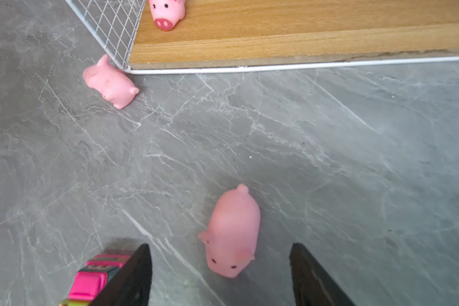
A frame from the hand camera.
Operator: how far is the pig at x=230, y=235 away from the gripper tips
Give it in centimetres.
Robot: 2.8 centimetres
